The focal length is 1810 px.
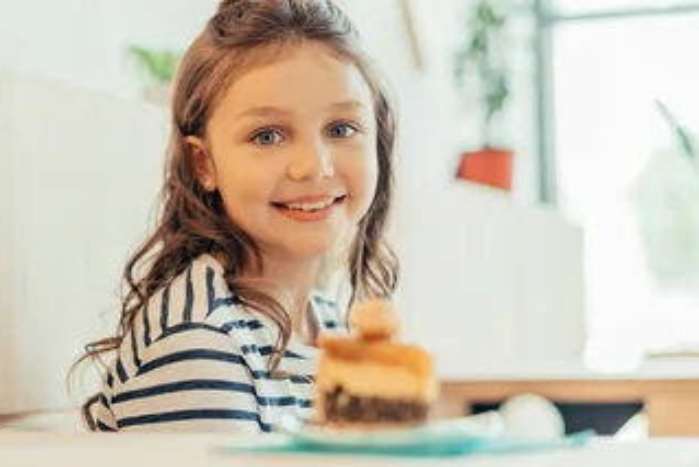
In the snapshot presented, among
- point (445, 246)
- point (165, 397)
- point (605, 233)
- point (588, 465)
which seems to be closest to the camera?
point (588, 465)

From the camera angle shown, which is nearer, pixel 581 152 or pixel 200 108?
pixel 200 108

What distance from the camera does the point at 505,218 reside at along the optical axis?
429 centimetres

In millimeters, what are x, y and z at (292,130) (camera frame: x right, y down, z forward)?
(-56, -101, 1781)

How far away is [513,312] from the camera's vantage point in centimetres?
430

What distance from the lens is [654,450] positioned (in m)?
1.19

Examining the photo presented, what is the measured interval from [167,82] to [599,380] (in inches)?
39.8

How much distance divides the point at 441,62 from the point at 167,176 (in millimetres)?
3180

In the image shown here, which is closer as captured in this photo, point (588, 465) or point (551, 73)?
point (588, 465)

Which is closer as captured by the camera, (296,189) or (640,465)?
(640,465)

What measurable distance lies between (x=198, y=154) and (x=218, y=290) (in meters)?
0.28

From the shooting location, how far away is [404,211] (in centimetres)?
332

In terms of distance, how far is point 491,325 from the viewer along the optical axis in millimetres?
4053

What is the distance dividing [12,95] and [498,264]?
238cm

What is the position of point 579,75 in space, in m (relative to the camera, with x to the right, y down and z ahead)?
(0.75, -0.51, 5.97)

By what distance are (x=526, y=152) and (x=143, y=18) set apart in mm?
3003

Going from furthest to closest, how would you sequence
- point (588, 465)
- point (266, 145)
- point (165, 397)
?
point (266, 145), point (165, 397), point (588, 465)

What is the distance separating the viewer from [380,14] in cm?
442

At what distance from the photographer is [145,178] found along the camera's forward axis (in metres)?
2.17

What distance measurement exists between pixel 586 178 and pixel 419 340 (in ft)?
8.54

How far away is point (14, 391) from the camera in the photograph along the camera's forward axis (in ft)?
6.16

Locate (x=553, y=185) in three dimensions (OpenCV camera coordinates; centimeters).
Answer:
(66, -16, 599)

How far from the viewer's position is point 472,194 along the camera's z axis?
393cm
